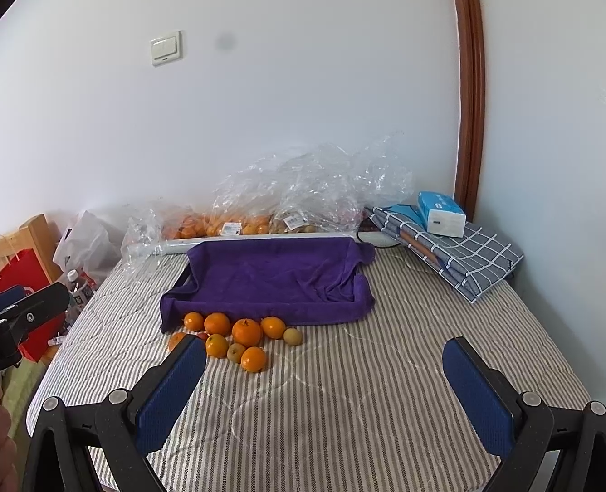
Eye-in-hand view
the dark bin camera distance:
Not in frame.
folded checked cloth (x, y):
x=455, y=257
tissue pack (x, y):
x=441, y=214
